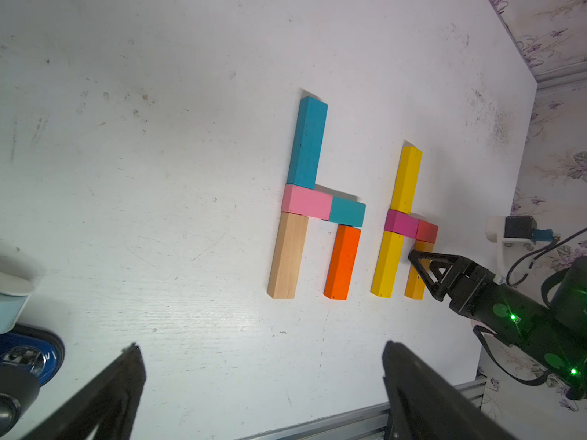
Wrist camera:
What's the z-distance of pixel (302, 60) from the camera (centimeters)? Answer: 26.8 cm or so.
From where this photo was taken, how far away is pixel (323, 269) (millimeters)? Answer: Maybe 323 mm.
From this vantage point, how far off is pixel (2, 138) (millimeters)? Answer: About 143 mm.
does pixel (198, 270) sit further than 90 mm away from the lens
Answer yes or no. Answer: yes
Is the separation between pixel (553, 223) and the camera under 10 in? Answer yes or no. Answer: no
